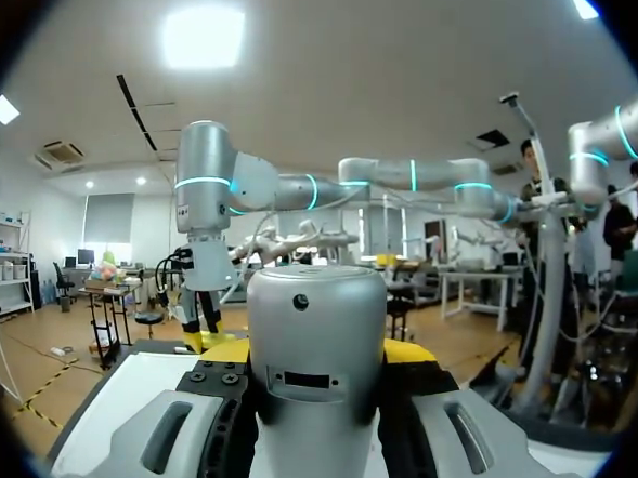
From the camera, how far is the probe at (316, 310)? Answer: 6.6 centimetres
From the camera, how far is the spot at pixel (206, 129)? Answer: 32.0 centimetres
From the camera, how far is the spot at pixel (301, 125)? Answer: 266.8 centimetres
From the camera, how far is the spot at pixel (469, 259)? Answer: 350.2 centimetres
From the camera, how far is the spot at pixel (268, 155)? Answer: 348.5 centimetres
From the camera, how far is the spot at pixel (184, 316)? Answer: 32.2 centimetres
